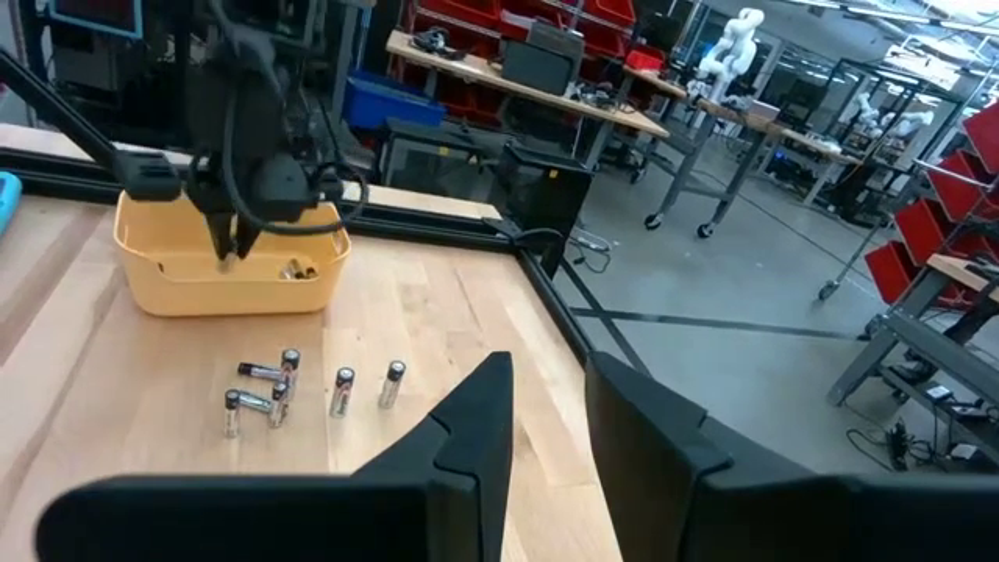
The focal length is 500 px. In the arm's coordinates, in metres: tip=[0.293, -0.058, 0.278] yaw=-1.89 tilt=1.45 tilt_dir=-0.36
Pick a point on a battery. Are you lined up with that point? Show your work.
Battery: at (345, 375)
Going straight down, the gripper lands: below the picture
Gap right in the picture ~ -0.080 m
Gap up in the picture ~ 0.240 m
Picture right, in the arm's axes = (cos(yaw), sin(yaw)) = (cos(-1.89), sin(-1.89)) = (-0.314, -0.949)
Picture up, in the arm's axes = (-sin(yaw), cos(yaw)) = (0.949, -0.314)
Move = gap right * picture right + gap up * picture up = -0.080 * (-0.314, -0.949) + 0.240 * (0.949, -0.314) = (0.253, 0.001) m
New position = tip + move = (0.293, -0.058) + (0.253, 0.001) = (0.546, -0.057) m
Length of the move = sqrt(0.253**2 + 0.001**2) = 0.253 m
Lined up (within 0.02 m)? 0.253 >= 0.02, so no
